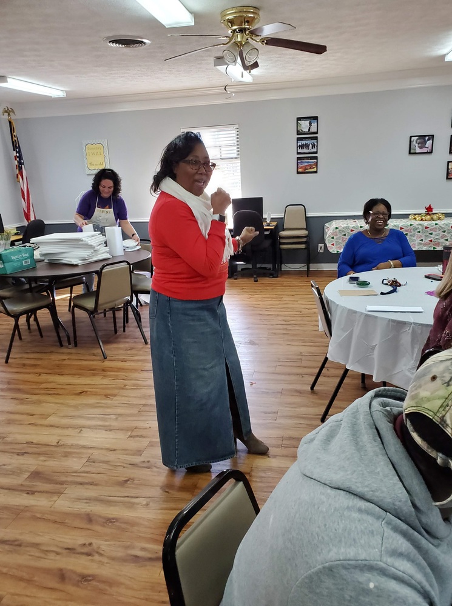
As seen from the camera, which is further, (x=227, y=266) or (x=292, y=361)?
(x=292, y=361)

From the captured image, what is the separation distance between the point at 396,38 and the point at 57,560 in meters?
4.88

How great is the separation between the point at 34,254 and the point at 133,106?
3.70 metres

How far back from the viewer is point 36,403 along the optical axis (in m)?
2.96

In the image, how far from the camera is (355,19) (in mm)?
3461

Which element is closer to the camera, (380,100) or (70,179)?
(380,100)

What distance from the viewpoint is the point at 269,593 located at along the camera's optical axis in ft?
1.92

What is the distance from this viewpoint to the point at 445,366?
1.76ft

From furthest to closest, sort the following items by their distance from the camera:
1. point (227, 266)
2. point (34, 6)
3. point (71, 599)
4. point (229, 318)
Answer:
point (229, 318) → point (34, 6) → point (227, 266) → point (71, 599)

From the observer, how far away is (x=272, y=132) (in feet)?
21.1

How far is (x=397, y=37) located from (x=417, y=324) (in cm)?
342

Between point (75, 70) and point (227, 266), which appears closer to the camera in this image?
point (227, 266)

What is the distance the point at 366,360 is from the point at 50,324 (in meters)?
3.59

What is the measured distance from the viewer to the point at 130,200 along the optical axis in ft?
23.2

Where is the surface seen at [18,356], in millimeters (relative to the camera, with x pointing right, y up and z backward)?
(-1851, -479, -3787)

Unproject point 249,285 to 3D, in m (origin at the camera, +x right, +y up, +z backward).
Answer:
(0.33, 0.26, -6.08)

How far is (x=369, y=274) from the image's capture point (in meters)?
2.92

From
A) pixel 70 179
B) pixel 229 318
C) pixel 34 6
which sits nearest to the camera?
pixel 34 6

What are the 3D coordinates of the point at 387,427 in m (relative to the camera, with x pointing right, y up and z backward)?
(0.23, -0.17, -0.59)

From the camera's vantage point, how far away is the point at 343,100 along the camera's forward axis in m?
6.14

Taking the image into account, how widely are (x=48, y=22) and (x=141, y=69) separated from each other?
175 centimetres

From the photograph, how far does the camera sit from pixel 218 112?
6496 mm

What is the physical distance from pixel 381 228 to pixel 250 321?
174cm
